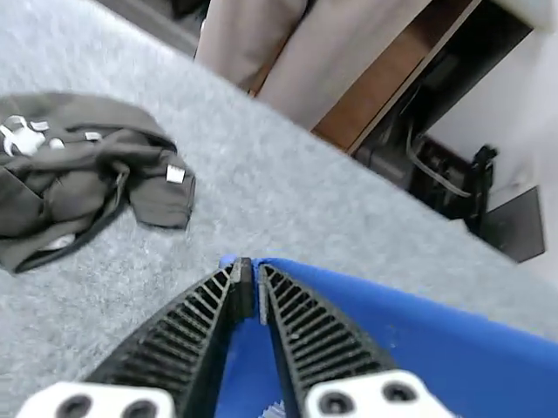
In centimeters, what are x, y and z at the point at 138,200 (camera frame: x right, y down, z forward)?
(-10.5, -0.2, 32.0)

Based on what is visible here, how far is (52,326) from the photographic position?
274 millimetres

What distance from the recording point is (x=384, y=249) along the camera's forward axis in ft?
1.270

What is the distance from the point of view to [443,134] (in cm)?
132.8

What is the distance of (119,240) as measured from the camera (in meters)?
0.320

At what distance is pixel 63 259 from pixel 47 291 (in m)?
0.025

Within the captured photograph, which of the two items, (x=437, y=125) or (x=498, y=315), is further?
(x=437, y=125)

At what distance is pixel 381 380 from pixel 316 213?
31.6cm

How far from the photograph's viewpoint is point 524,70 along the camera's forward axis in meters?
1.079

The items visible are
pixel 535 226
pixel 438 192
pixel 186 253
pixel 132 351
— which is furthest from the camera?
pixel 438 192

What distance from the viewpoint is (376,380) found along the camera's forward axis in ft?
0.248

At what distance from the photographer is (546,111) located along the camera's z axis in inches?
41.91

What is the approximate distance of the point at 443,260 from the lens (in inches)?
15.68

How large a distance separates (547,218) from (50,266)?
3.344 ft

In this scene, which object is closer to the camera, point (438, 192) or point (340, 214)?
point (340, 214)

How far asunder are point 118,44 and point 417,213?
36.7 centimetres

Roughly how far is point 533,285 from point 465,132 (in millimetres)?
987

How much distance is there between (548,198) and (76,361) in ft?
3.443

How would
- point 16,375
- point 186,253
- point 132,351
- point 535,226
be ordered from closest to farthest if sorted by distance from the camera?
point 132,351 → point 16,375 → point 186,253 → point 535,226

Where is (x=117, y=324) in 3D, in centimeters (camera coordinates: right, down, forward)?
(-10.9, 8.7, 28.6)

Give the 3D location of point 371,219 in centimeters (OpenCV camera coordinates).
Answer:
(10.5, 1.6, 40.4)

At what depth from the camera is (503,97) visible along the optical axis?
1152mm

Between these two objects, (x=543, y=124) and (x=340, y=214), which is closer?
(x=340, y=214)
